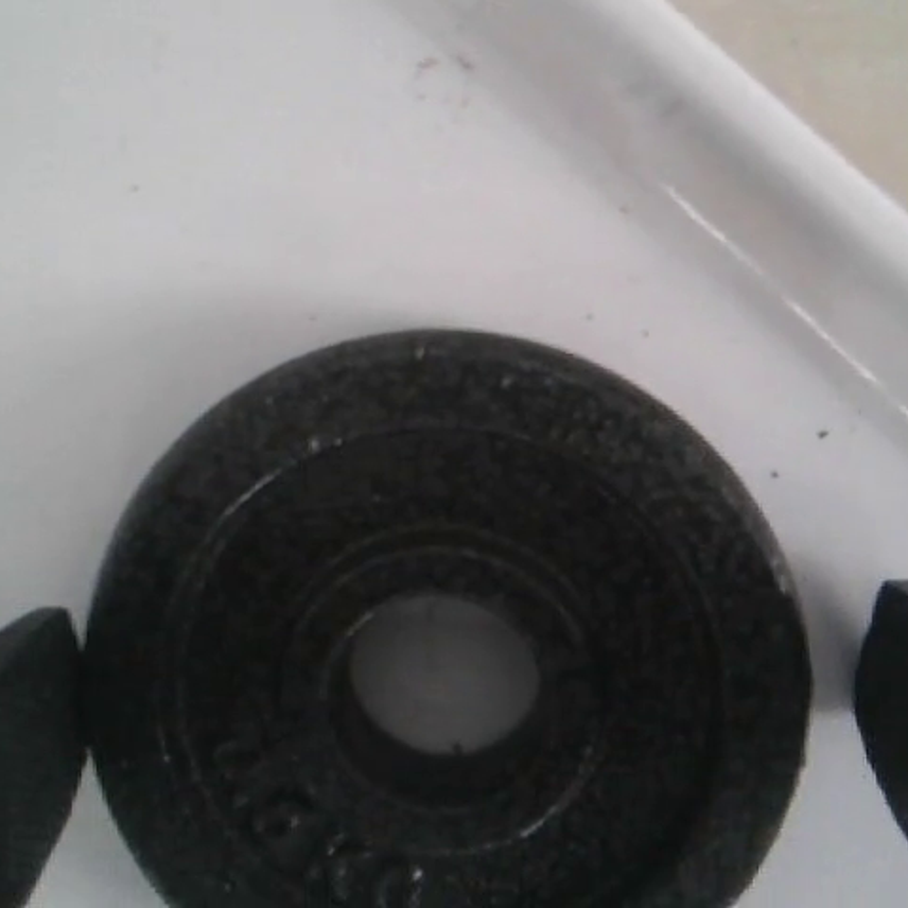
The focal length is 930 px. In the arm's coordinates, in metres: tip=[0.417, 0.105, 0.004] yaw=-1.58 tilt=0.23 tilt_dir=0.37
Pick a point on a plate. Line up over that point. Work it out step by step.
Plate: pixel (636, 513)
Where the gripper would land: (492, 660)
Offset right in the image: about 0.017 m
Offset up in the image: about 0.022 m
Image right, in the arm's axes = (cos(yaw), sin(yaw)) = (cos(-1.58), sin(-1.58)) = (-0.009, -1.000)
Image up, in the arm's axes = (-sin(yaw), cos(yaw)) = (1.000, -0.009)
Move = offset right * image right + offset up * image up = 0.017 * (-0.009, -1.000) + 0.022 * (1.000, -0.009) = (0.022, -0.017) m
New position = tip + move = (0.417, 0.105) + (0.022, -0.017) = (0.439, 0.088) m
Distance to move = sqrt(0.022^2 + (-0.017)^2) = 0.028 m
Lined up before the move (within 0.02 m)? 0.028 >= 0.02, so no
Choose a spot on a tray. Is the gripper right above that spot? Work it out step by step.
Tray: pixel (161, 188)
Where the gripper would land: (492, 660)
Offset right in the image: about -0.047 m
Offset up in the image: about 0.062 m
Image right, in the arm's axes = (cos(yaw), sin(yaw)) = (cos(-1.58), sin(-1.58)) = (-0.009, -1.000)
Image up, in the arm's axes = (-sin(yaw), cos(yaw)) = (1.000, -0.009)
Move = offset right * image right + offset up * image up = -0.047 * (-0.009, -1.000) + 0.062 * (1.000, -0.009) = (0.062, 0.046) m
New position = tip + move = (0.417, 0.105) + (0.062, 0.046) = (0.479, 0.151) m
Distance to move = sqrt(0.062^2 + 0.046^2) = 0.077 m
Lined up (within 0.02 m)? 0.077 >= 0.02, so no
